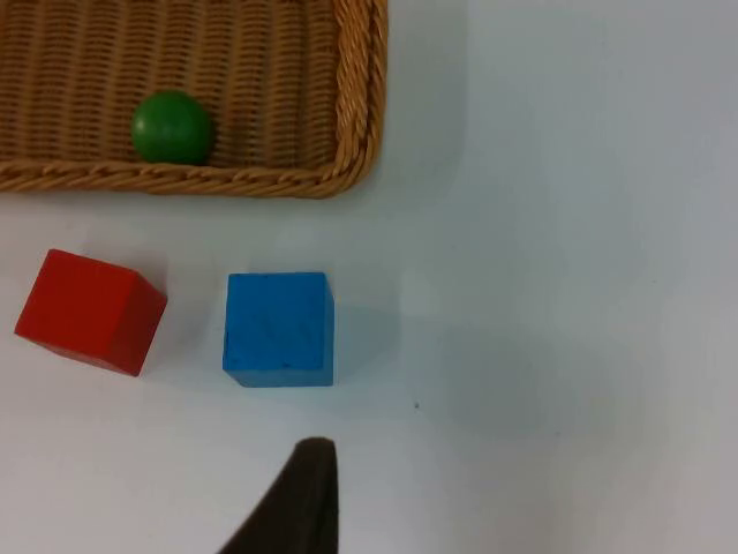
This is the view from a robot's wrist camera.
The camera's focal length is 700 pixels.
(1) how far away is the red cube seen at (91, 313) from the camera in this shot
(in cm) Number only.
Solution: 35.2
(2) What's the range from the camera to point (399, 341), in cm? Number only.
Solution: 38.8
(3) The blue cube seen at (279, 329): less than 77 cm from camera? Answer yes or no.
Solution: yes
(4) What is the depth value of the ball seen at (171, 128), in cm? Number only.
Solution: 38.1
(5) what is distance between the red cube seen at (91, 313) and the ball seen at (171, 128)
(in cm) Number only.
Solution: 10.8
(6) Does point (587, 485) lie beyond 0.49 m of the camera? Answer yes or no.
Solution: no
